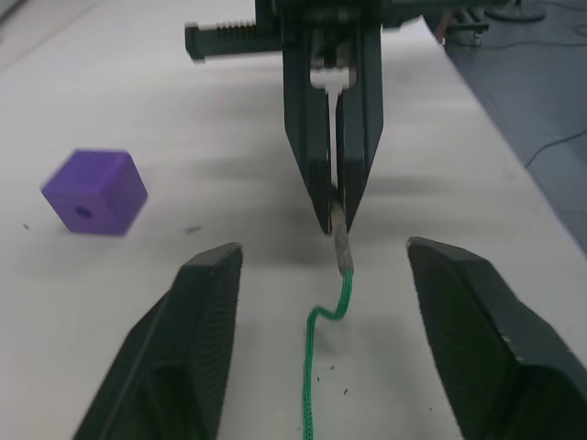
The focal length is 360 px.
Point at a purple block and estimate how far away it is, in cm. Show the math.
Position in the image: (94, 192)
Opposite edges: (94, 149), (94, 234)
Span in pixels = 234 − 149 = 85 px
Actual span ≈ 3.9 cm
Distance from the camera = focal length × actual span / span in pixels = 360 × 3.9 / 85 = 16.5 cm
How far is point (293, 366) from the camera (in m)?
0.119
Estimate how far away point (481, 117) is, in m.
0.224
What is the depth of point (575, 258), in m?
0.146
